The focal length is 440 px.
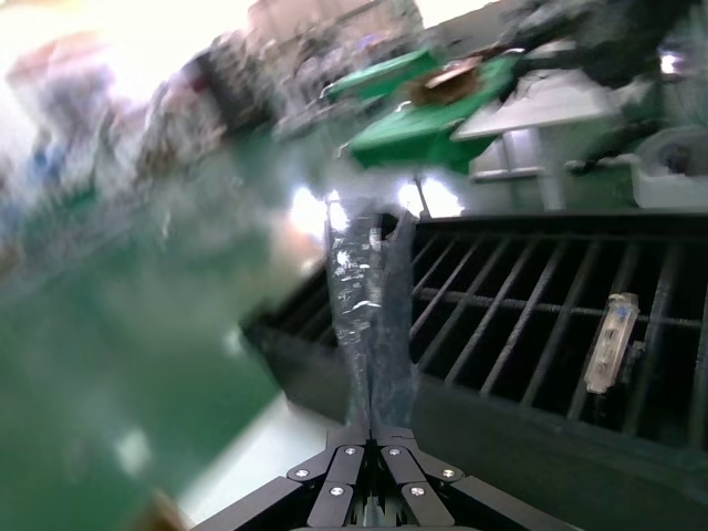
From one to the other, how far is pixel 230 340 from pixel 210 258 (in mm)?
1374

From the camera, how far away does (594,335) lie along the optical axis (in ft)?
1.393

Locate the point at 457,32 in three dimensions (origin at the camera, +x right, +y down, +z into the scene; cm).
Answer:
(98.9, -214.6, 400.6)

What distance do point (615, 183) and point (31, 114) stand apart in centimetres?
633.2

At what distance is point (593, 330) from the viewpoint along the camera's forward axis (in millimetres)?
436

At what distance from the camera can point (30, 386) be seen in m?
2.981

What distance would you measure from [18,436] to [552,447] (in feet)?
10.377

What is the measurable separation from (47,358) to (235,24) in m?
4.941

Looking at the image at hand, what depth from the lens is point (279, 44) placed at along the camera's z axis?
6272 mm

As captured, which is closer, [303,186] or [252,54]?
[303,186]

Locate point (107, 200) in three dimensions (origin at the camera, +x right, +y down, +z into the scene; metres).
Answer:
(-3.341, -0.861, 5.921)

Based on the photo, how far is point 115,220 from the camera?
6025 millimetres

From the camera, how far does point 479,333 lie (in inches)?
18.50

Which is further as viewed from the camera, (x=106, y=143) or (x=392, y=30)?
(x=106, y=143)

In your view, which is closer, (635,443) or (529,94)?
(635,443)

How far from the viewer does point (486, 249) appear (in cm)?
61.4

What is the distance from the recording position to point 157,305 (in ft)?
11.006

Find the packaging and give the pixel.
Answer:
(370, 321)
